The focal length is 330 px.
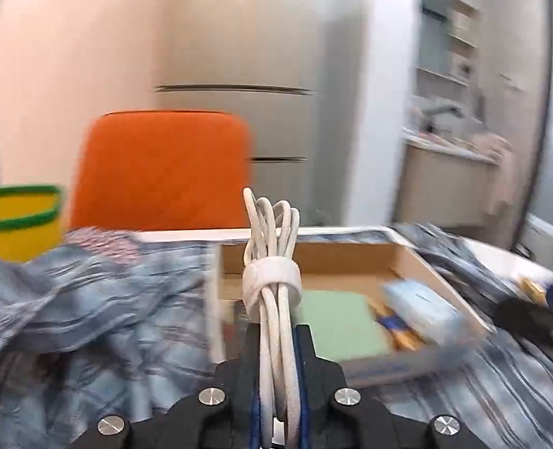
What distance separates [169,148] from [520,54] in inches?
85.55

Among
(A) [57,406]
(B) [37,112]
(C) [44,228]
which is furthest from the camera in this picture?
(B) [37,112]

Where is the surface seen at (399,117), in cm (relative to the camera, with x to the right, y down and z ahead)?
(52.2, -46.2, 126.9)

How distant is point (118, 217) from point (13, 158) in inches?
50.42

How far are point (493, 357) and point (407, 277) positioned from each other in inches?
5.96

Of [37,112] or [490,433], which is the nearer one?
[490,433]

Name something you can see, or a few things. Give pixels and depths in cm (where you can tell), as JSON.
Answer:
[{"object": "cable", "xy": [272, 299]}, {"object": "box", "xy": [425, 271], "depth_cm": 34.5}, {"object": "blue pack", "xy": [421, 307], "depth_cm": 26.3}]

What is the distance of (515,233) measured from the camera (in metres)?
1.643

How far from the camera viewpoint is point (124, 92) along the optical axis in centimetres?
131.0

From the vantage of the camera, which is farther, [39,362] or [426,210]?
[426,210]

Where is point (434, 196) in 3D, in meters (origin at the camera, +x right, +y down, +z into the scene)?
(0.781, -0.148, 1.477)

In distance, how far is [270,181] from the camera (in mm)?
1145

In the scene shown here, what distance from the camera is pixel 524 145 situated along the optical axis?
5.030 feet

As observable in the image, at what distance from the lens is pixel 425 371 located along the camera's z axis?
239 mm

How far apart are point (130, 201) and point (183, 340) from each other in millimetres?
367

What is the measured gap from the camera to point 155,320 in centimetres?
28.6

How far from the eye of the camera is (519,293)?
33.6 cm

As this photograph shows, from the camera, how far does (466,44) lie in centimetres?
162.8
